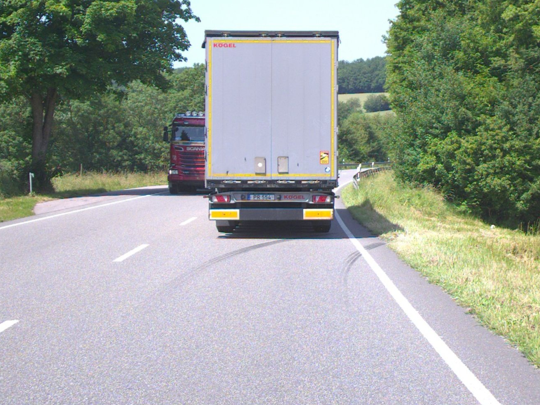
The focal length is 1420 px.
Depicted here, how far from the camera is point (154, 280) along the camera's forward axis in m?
17.4

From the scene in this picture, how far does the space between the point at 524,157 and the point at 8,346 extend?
41.8 metres

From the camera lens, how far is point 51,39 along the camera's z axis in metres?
56.9

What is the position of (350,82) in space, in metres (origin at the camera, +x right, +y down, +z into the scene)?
(1.47, -2.18, 25.72)

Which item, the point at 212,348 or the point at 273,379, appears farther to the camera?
the point at 212,348

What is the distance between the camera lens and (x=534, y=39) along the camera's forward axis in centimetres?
5418

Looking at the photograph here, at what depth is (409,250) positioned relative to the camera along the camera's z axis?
75.4 feet

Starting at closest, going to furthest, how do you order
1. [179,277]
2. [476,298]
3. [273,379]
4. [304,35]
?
1. [273,379]
2. [476,298]
3. [179,277]
4. [304,35]

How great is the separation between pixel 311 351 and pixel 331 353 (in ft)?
0.83

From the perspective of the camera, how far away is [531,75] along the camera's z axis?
174 feet

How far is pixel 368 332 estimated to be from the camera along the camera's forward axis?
1244 cm

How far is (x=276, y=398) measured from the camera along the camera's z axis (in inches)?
355

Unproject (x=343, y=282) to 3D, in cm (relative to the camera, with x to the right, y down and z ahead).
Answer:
(90, 98, 1739)

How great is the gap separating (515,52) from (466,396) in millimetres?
46403

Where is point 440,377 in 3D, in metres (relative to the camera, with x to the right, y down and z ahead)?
(1.18, 1.20, 9.77)

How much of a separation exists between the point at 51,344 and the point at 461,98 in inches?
1665

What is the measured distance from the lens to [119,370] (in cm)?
1022

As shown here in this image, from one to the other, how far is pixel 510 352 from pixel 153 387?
316 centimetres

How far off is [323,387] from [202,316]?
14.3ft

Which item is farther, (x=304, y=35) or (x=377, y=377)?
(x=304, y=35)

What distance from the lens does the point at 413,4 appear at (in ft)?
197

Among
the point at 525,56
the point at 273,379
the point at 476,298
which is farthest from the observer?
the point at 525,56

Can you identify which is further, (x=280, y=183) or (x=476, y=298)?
(x=280, y=183)
